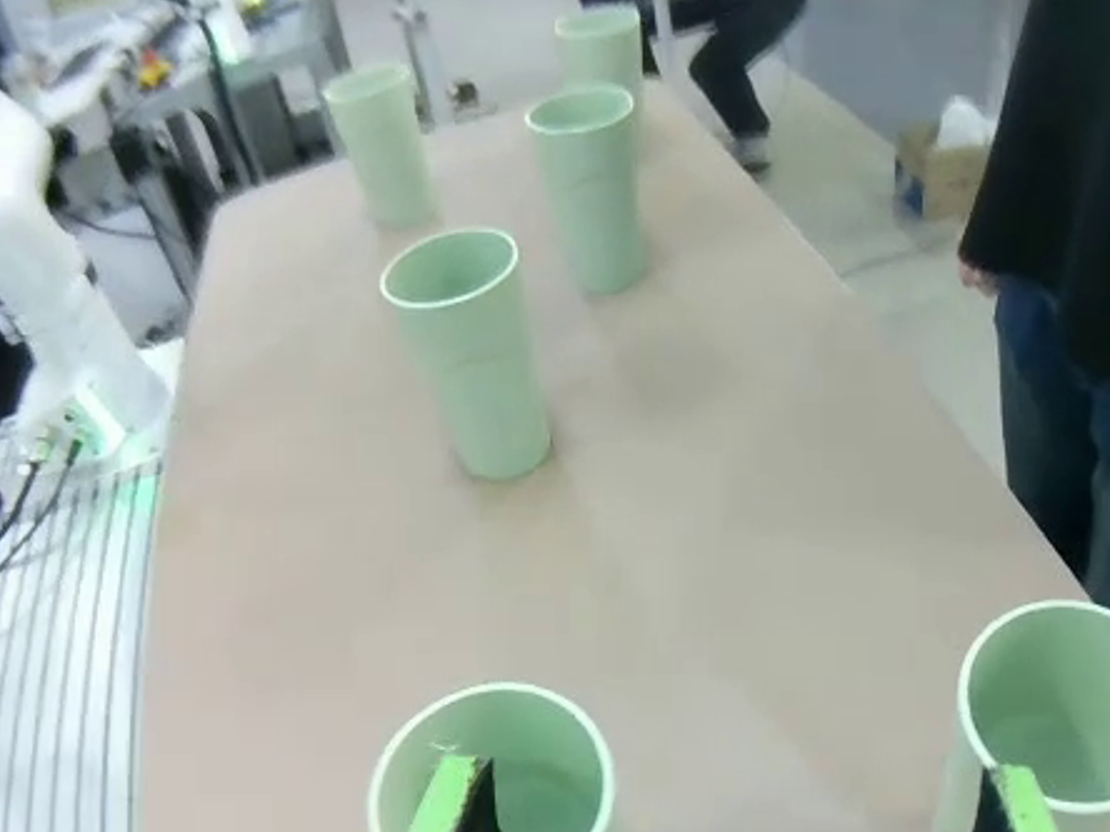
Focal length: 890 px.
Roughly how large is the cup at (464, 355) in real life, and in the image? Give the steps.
True span ≈ 17.3 cm
Edges: (442, 235), (487, 478)
Span in pixels = √((487 − 442)² + (478 − 235)²) = 247 px
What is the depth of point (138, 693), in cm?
69.6
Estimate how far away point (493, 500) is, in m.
0.618
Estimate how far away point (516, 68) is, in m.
3.400
